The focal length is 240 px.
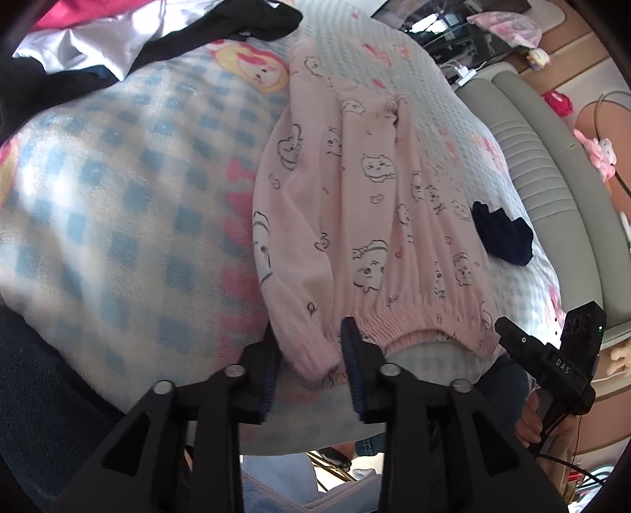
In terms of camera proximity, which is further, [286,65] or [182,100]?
[286,65]

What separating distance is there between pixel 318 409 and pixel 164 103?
0.234 meters

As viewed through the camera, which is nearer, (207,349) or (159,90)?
(207,349)

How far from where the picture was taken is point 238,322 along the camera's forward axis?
0.117 m

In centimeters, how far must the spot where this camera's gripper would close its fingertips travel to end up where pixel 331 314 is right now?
1.8

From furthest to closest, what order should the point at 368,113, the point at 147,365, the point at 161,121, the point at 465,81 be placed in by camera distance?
the point at 465,81 > the point at 368,113 > the point at 161,121 > the point at 147,365

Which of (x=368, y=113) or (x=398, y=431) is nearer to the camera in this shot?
(x=398, y=431)

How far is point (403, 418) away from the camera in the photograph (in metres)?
0.055

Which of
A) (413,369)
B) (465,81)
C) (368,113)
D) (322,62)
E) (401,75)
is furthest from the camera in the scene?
(465,81)

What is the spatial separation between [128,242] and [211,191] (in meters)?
0.057

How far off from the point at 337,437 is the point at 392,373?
121 mm

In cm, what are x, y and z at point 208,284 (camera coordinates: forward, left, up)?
(11.3, 5.0, -1.1)

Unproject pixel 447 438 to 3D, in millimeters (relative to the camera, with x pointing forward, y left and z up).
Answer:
(52, -44, -56)

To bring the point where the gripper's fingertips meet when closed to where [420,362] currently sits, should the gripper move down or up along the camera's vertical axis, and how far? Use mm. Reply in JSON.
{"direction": "down", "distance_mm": 55}

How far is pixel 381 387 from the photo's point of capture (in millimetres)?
74

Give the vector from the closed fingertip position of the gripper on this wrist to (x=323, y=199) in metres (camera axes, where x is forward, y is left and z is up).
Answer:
(0.043, -0.010, 0.080)

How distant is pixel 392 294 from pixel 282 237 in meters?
0.095

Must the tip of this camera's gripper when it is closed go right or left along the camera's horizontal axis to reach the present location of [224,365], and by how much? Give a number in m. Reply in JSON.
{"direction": "left", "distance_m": 0.041}

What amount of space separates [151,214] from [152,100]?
0.101 metres

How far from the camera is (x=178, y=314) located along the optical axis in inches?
3.93

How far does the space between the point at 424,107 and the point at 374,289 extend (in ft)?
2.107

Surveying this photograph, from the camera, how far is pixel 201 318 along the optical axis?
10.6 cm

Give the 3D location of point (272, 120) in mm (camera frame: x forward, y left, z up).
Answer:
(183, 31, 120)

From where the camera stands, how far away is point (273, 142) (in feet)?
0.557

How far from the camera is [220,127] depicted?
149 millimetres

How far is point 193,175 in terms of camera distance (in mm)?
124

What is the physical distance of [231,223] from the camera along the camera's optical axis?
0.131 metres
